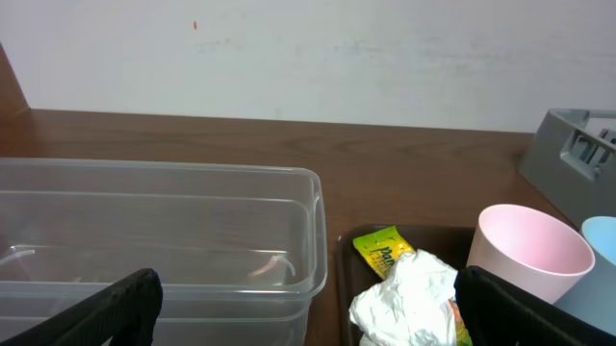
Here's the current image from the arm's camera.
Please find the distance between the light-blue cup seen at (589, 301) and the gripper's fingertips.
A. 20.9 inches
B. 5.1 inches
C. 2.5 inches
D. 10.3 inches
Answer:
D. 10.3 inches
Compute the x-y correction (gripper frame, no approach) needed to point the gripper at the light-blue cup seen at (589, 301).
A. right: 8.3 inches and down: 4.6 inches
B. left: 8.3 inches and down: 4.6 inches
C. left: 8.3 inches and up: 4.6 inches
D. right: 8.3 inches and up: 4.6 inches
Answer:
A. right: 8.3 inches and down: 4.6 inches
